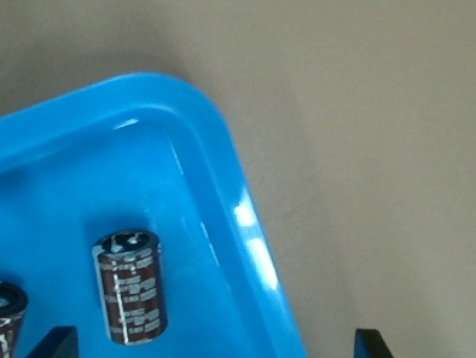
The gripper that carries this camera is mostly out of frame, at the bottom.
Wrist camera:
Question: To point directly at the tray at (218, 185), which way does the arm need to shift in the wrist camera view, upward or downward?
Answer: up

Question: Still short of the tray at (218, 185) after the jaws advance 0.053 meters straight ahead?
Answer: no

